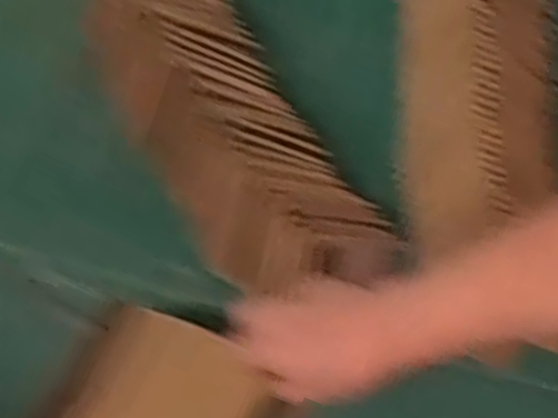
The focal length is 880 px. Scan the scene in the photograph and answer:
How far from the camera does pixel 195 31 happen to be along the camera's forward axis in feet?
2.413

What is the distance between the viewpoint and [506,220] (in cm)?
64.2

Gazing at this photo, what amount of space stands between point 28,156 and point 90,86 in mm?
86

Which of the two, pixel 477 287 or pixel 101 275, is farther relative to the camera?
pixel 101 275

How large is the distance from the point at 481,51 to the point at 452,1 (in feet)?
0.164

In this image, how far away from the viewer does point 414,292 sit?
0.503 m

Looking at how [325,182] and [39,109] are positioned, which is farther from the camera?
[39,109]

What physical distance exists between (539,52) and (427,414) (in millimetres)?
307

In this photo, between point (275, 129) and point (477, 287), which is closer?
point (477, 287)

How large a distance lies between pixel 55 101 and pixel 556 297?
0.529 metres

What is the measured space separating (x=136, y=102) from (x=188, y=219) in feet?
0.358

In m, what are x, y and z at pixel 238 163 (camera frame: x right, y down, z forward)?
(-0.030, -0.034, 0.683)

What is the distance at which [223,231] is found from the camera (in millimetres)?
683

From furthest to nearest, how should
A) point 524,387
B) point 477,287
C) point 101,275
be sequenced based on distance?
1. point 101,275
2. point 524,387
3. point 477,287

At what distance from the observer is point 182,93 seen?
0.709 m

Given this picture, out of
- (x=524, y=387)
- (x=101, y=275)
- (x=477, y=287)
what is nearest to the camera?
(x=477, y=287)

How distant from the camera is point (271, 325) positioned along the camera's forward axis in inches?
22.80

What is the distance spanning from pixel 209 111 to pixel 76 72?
16.3 centimetres

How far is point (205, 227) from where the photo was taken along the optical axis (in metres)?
0.695

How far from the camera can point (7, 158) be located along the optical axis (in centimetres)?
82.1

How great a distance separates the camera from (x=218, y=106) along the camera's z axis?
704 mm

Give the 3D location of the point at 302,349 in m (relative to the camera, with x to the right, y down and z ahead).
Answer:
(0.015, 0.090, 0.557)

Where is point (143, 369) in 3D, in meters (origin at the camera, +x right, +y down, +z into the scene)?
(-0.108, 0.130, 0.715)
